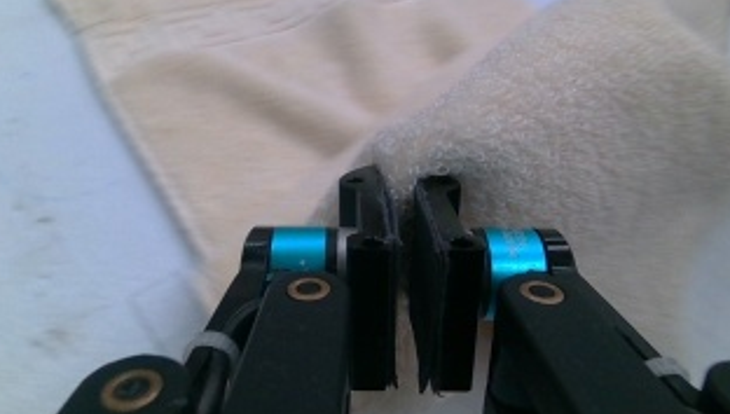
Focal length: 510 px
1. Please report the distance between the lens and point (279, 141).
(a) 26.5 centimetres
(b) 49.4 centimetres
a
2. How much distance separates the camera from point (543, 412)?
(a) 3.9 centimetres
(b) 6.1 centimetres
b
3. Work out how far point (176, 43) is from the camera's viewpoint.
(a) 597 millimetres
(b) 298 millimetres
b
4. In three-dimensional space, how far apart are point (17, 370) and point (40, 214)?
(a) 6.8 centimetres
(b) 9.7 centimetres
a
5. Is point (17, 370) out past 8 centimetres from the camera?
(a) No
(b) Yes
b
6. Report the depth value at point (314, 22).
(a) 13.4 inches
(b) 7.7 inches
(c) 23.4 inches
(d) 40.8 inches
a
